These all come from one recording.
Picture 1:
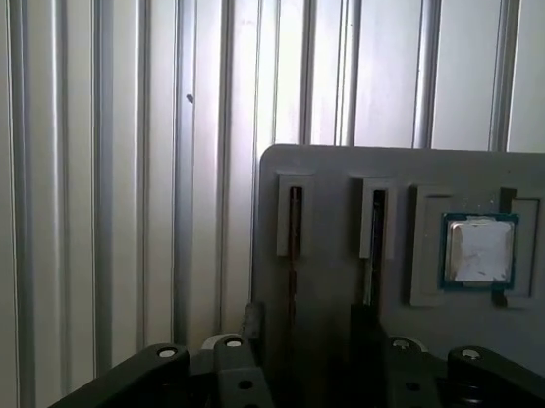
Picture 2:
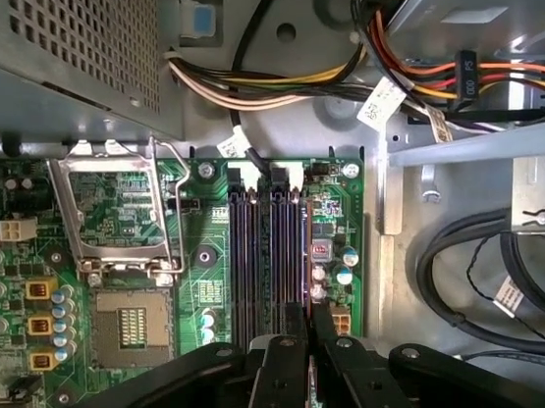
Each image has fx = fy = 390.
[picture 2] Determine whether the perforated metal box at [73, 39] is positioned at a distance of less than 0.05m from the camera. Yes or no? No.
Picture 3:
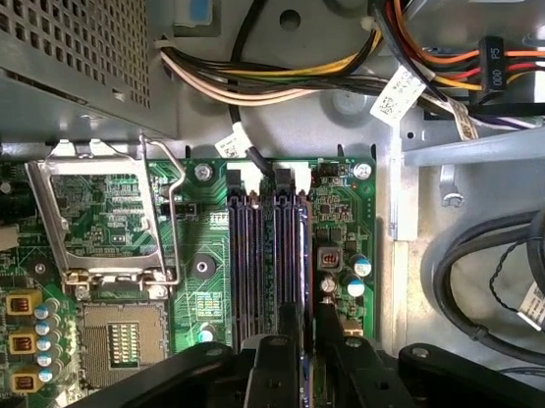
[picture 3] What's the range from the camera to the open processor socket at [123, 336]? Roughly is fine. 0.18m.
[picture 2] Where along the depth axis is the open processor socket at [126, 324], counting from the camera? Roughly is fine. 0.20m.
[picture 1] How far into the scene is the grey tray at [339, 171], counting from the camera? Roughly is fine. 0.19m.
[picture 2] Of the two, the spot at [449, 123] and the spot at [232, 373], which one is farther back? The spot at [449, 123].
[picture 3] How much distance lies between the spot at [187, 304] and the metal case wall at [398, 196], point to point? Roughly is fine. 0.11m.
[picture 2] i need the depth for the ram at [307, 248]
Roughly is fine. 0.19m.
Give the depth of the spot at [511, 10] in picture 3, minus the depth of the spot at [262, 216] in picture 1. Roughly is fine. -0.06m.
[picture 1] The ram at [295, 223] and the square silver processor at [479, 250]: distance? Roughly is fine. 0.09m.
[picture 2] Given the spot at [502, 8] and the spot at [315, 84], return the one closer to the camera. The spot at [502, 8].
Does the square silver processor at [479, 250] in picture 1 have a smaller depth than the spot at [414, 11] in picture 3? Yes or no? No.
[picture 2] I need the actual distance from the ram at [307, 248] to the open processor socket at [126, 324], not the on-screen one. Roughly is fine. 0.10m.
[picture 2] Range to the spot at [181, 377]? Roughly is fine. 0.10m.
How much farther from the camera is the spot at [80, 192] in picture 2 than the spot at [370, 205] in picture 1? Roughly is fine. 0.03m.
